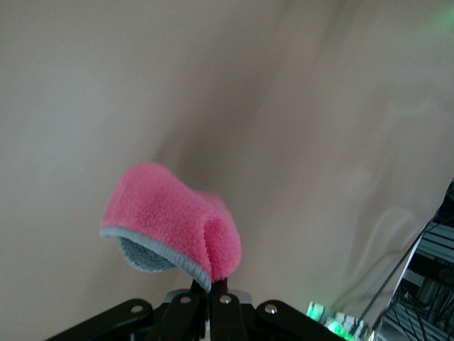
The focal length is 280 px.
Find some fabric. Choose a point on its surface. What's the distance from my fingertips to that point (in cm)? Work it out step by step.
Where the fingertips would meet: pixel (211, 277), depth ≈ 16.4 cm
Fabric: pixel (183, 226), depth ≈ 18.4 cm
Ahead = object depth - fingertip depth = 18.4 - 16.4 = 2.0 cm
Right of the fingertips ≈ -2.0 cm
Down from the fingertips ≈ -2.7 cm
Total distance = √(ahead² + right² + down²) = √(2.0² + (-2.0)² + (-2.7)²) = 3.9 cm
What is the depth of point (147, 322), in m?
0.109
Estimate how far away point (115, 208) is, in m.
0.193
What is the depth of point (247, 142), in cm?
52.6
